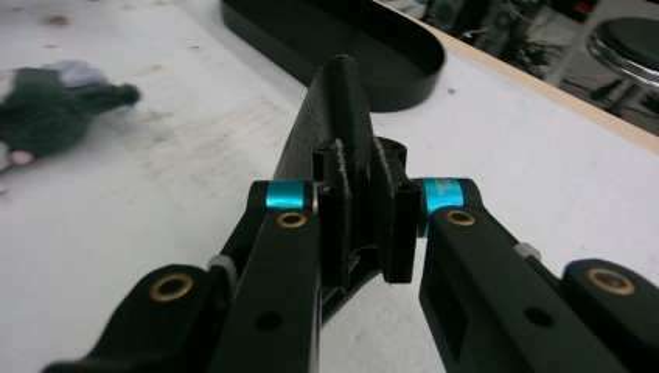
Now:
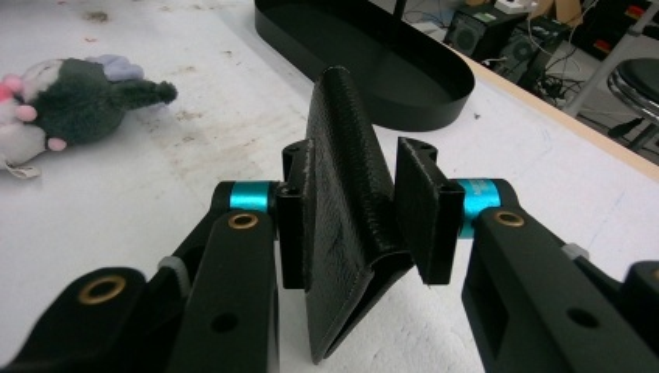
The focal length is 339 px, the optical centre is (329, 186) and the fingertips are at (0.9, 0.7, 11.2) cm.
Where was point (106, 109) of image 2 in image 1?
[68, 117]
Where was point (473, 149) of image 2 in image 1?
[448, 125]
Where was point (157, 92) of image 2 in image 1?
[120, 95]
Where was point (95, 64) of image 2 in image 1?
[51, 71]
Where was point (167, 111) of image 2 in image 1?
[135, 113]
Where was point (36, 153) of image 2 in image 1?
[2, 167]
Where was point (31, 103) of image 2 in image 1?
out of view
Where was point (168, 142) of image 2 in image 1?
[138, 144]
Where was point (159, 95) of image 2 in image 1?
[122, 98]
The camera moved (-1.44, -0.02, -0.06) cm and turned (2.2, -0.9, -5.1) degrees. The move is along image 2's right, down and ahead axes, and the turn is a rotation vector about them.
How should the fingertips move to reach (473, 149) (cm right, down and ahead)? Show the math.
Same point in image 1: (448, 125)
Lens distortion: small
Corrected for the turn = (448, 125) rotated by (-2.2, 0.9, 5.1) degrees = (458, 149)
Shift in x = 458 - 473 = -15 px
Pixels from centre = 458 - 329 = 129 px
Depth = (focal length × move right - pixels from centre × move ahead) / shift = (339 × (-1.44) - 129 × (-0.06)) / (-15) = (-488.16 - (-7.74)) / (-15) = -480.42 / (-15) = 32.0 cm
Right of the camera = (x - centre x) × depth / focal length = (473 - 329) × 32.0 / 339 = 13.6 cm
Down from the camera = (y - centre y) × depth / focal length = (149 - 186) × 32.0 / 339 = -3.5 cm
Offset = (right, down, depth) - fingertips = (13.6, -3.5, 32.0) - (0.9, 0.7, 11.2) = (12.7, -4.2, 20.8) cm
Would the fingertips close on that exact spot? no
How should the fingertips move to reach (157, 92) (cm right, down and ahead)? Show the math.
Same point in image 1: (120, 95)
Lens distortion: small, but the point shifts too little to triangulate reliably
Estimated depth ≈ 23.7 cm
Right of the camera = (x - centre x) × depth / focal length = (157 - 329) × 23.7 / 339 = -12.0 cm
Down from the camera = (y - centre y) × depth / focal length = (92 - 186) × 23.7 / 339 = -6.6 cm
Offset = (right, down, depth) - fingertips = (-12.0, -6.6, 23.7) - (0.9, 0.7, 11.2) = (-12.9, -7.3, 12.5) cm
Would the fingertips close on that exact spot? no
